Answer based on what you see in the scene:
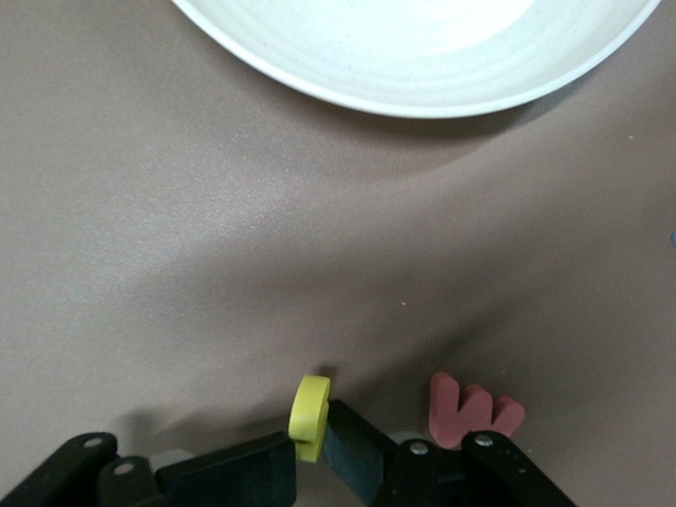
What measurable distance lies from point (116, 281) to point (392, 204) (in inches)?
3.95

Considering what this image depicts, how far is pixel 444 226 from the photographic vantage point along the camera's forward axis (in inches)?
6.07

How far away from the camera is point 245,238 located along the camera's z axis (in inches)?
5.69

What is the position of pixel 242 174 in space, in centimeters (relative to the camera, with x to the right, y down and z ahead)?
(-3.5, -2.9, 14.4)

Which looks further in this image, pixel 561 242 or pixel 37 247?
pixel 561 242

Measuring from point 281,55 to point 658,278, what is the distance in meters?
0.170

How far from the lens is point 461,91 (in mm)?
142

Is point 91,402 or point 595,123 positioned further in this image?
point 595,123

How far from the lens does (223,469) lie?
11.1 centimetres

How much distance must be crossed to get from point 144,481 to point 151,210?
0.084 metres

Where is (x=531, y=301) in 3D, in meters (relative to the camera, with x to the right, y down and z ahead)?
(0.074, 0.017, 0.159)

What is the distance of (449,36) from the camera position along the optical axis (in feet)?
0.485

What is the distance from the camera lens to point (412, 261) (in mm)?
153

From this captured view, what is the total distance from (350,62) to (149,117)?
7.2 centimetres

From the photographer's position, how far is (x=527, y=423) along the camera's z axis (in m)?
0.159

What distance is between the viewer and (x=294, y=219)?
0.481 ft

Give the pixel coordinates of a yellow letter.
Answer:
(308, 414)
